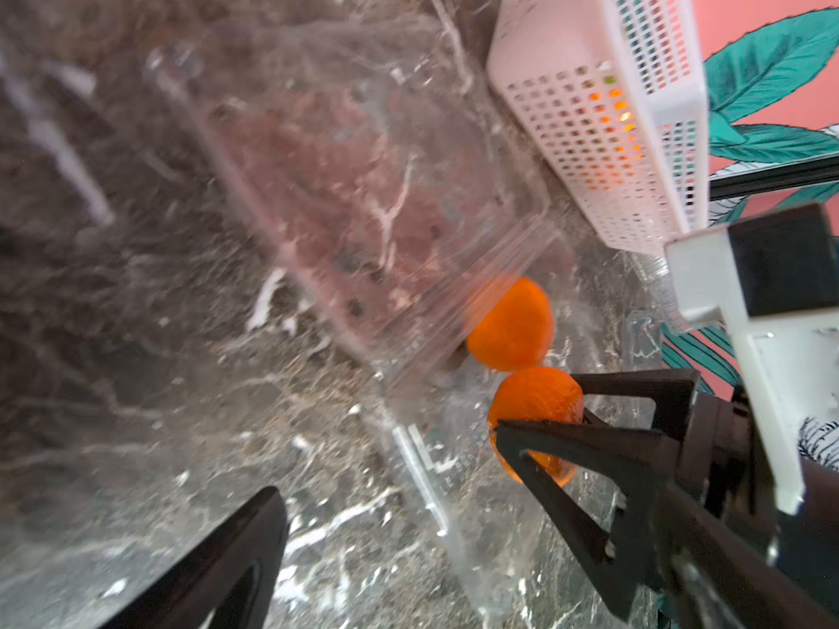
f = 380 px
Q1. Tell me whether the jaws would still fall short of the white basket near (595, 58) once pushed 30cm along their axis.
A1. Nope.

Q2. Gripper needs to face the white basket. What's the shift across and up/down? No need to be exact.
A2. 8cm to the right, 10cm up.

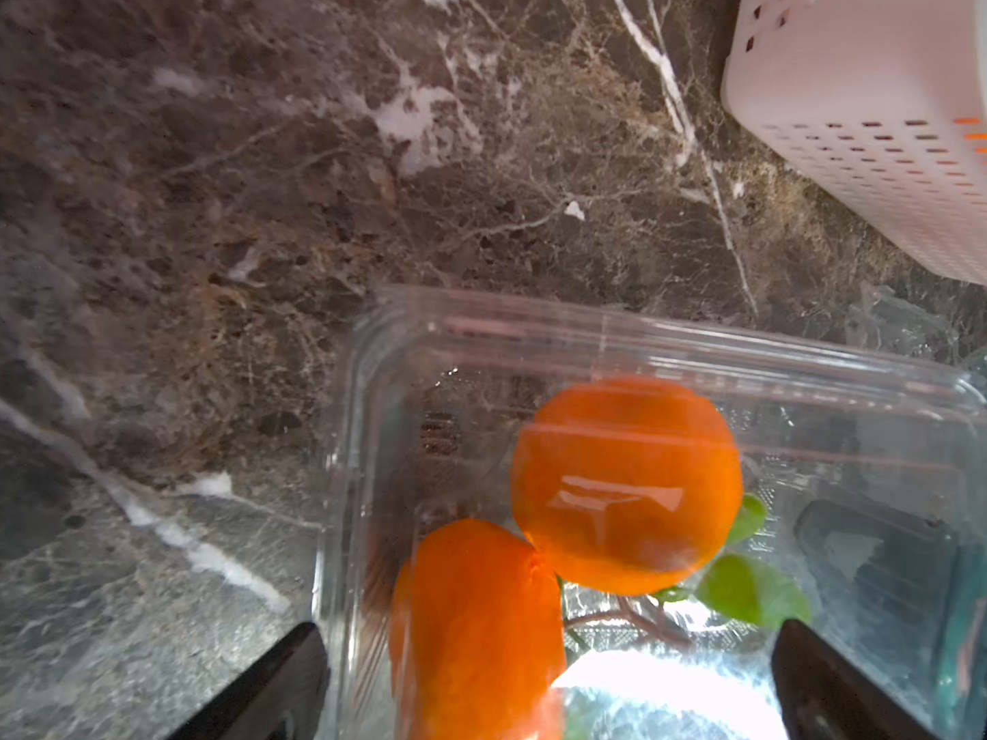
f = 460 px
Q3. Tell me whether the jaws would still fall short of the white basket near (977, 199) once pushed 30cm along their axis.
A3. Nope.

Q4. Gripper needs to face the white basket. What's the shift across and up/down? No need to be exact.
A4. 18cm to the right, 7cm up.

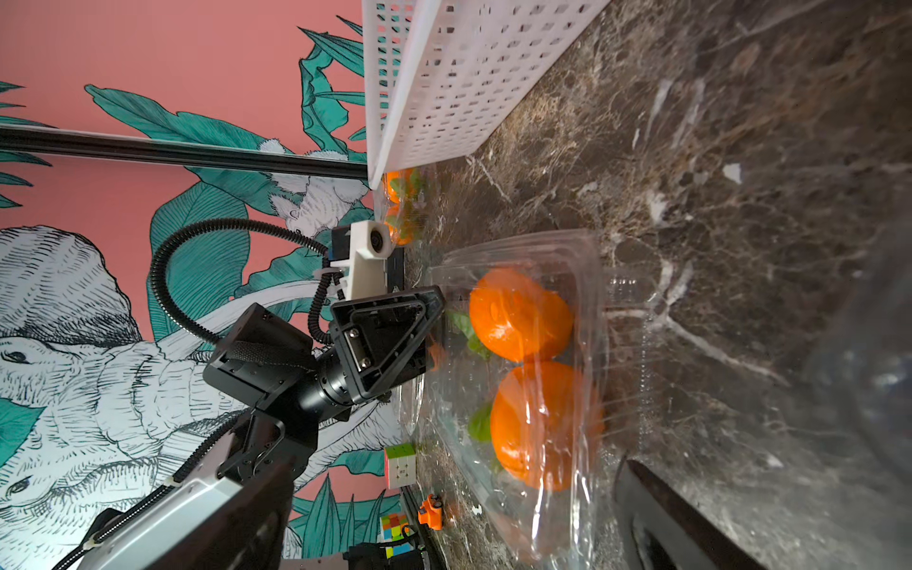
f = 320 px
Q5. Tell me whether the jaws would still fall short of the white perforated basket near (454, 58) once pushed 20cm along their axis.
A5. Nope.

